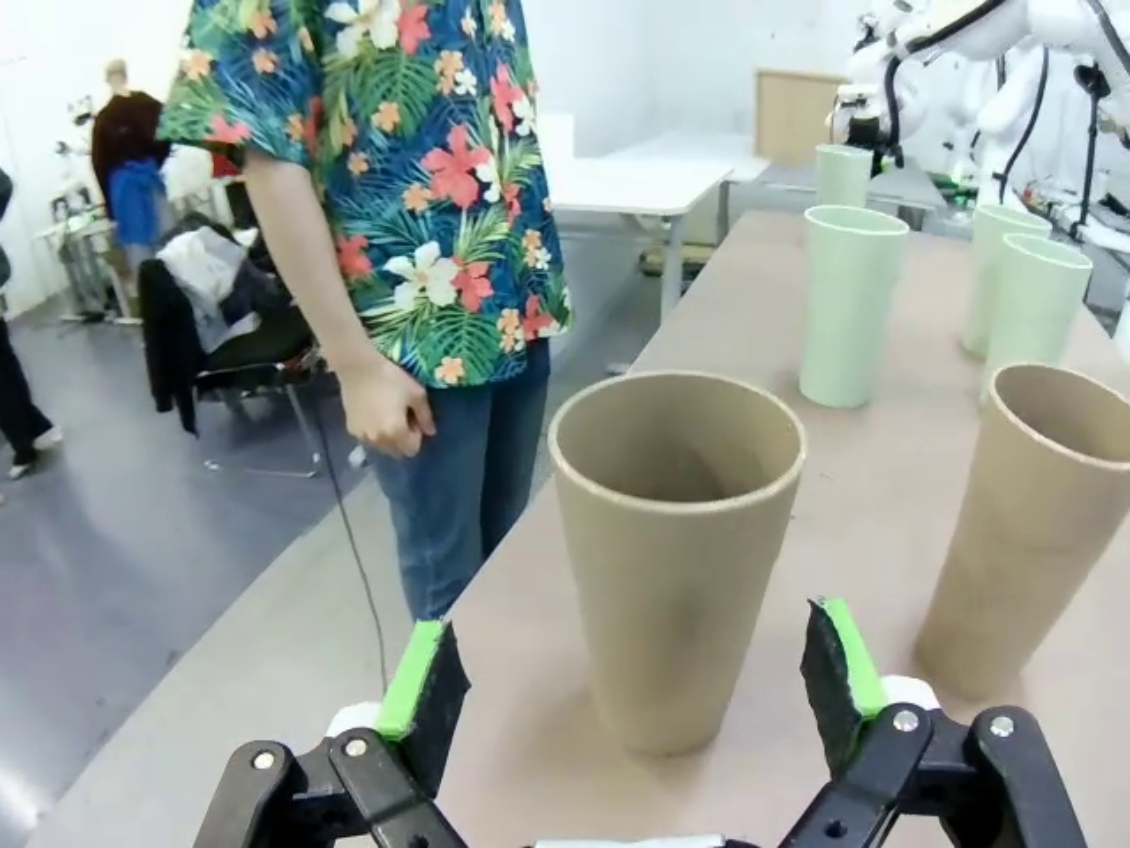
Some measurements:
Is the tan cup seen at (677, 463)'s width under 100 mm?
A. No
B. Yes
B

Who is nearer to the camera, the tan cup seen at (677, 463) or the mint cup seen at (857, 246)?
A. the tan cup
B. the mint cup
A

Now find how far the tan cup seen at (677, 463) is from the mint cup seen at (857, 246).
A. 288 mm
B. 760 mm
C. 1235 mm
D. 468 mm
A

